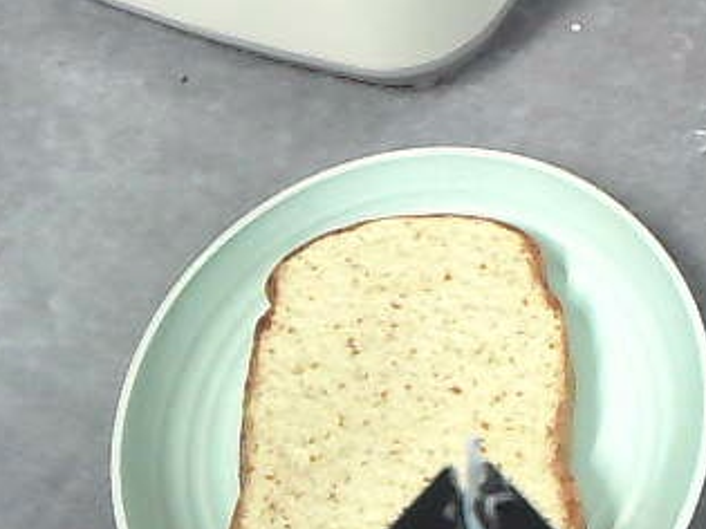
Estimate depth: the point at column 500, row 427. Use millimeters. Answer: 317 millimeters
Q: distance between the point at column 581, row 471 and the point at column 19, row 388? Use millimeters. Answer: 221 millimeters
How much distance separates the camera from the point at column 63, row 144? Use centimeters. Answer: 47.2 centimeters
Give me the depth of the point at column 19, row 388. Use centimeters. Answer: 41.0 centimeters
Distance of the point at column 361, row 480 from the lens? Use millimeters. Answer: 321 millimeters
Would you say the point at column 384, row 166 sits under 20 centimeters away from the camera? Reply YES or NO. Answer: NO
